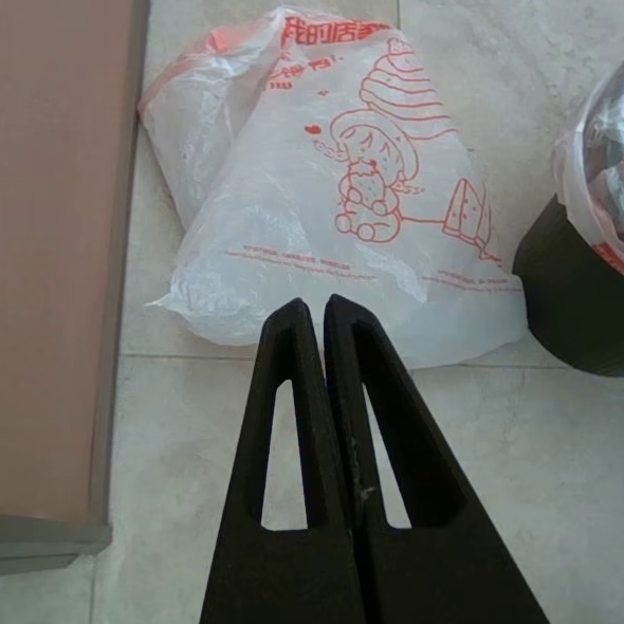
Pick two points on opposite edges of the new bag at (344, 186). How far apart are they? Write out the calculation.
Physical size ≈ 31.2 cm
Edge pixels: (171, 193), (482, 182)
Size in the image = √((482 − 171)² + (193 − 182)²) = 311 px
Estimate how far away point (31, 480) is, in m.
0.447
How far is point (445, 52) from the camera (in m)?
0.854
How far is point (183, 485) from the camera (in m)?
0.668
